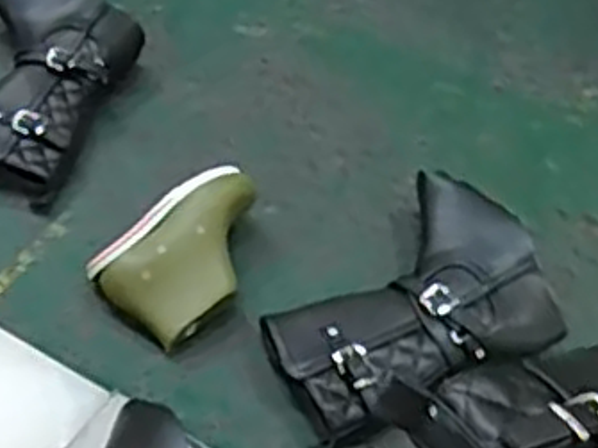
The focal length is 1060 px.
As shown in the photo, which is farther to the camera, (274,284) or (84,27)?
(84,27)

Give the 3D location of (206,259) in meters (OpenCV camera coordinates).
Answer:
(-0.061, 0.024, 0.697)

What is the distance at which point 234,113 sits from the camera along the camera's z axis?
2.778 feet

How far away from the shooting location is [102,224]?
0.751 metres

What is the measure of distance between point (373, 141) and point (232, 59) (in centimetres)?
14.6

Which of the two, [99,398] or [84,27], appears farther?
[84,27]

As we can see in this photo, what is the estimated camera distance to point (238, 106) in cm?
85.1

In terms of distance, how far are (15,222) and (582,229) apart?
1.354ft

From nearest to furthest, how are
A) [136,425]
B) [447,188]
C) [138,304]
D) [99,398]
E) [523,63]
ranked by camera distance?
[136,425]
[99,398]
[138,304]
[447,188]
[523,63]

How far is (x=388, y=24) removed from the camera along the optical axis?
932 mm

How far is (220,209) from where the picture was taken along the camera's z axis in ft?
2.367

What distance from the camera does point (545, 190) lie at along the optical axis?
0.828 metres

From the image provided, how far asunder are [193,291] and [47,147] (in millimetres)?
175

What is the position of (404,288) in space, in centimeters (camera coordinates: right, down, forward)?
(6.8, 4.2, 71.1)

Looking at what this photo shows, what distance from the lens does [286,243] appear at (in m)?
0.768

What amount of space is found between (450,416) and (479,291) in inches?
14.30

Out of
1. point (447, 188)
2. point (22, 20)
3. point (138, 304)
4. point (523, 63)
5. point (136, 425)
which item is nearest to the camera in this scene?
point (136, 425)

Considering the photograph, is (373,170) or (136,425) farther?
(373,170)

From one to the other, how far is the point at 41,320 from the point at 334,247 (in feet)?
0.713

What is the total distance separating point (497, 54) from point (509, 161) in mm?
131

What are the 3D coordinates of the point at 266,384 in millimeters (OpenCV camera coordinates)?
(-21, 103, 680)

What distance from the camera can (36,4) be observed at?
0.835 metres

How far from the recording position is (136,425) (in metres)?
0.550
